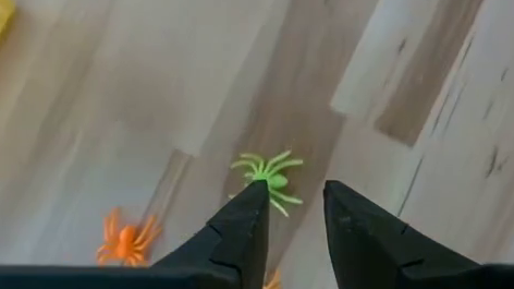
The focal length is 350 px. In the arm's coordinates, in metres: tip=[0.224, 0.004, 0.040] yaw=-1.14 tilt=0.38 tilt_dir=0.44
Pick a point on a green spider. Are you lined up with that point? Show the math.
Green spider: at (267, 170)
Going straight down, the gripper lands at: (290, 182)
Error right in the image ~ -0.011 m
Error up in the image ~ 0.005 m
Image right, in the arm's axes = (cos(yaw), sin(yaw)) = (cos(-1.14), sin(-1.14)) = (0.418, -0.909)
Image up, in the arm's axes = (-sin(yaw), cos(yaw)) = (0.909, 0.418)
Move = error right * image right + error up * image up = -0.011 * (0.418, -0.909) + 0.005 * (0.909, 0.418) = (0.000, 0.012) m
New position = tip + move = (0.224, 0.004) + (0.000, 0.012) = (0.224, 0.016) m
Distance to move = sqrt(0.000**2 + 0.012**2) = 0.012 m
Lined up (within 0.02 m)? 0.012 < 0.02, so yes
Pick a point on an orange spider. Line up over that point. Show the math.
Orange spider: at (124, 247)
Going straight down, the gripper lands at: (290, 182)
Error right in the image ~ -0.077 m
Error up in the image ~ -0.031 m
Image right, in the arm's axes = (cos(yaw), sin(yaw)) = (cos(-1.14), sin(-1.14)) = (0.418, -0.909)
Image up, in the arm's axes = (-sin(yaw), cos(yaw)) = (0.909, 0.418)
Move = error right * image right + error up * image up = -0.077 * (0.418, -0.909) + (-0.031) * (0.909, 0.418) = (-0.060, 0.057) m
New position = tip + move = (0.224, 0.004) + (-0.060, 0.057) = (0.164, 0.061) m
Distance to move = sqrt((-0.060)**2 + 0.057**2) = 0.083 m
Lined up to begin with (within 0.02 m)? 0.083 >= 0.02, so no
